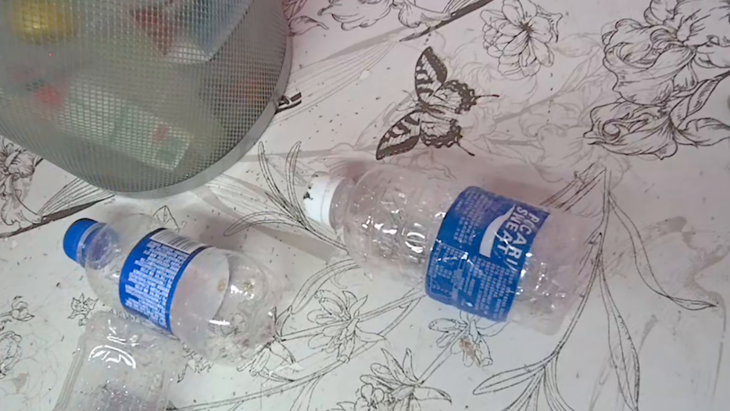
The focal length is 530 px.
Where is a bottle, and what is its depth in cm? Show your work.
Pixel: (495, 254)
Endpoints: (429, 295), (461, 185)
Apparent size = sqrt((461 - 429)**2 + (295 - 185)**2) = 115 px
Real size ~ 6.0 cm
Distance = focal length * real size / apparent size = 530 * 6.0 / 115 = 27.7 cm
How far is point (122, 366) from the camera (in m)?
0.33
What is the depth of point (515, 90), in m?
0.37
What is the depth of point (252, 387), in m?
0.34
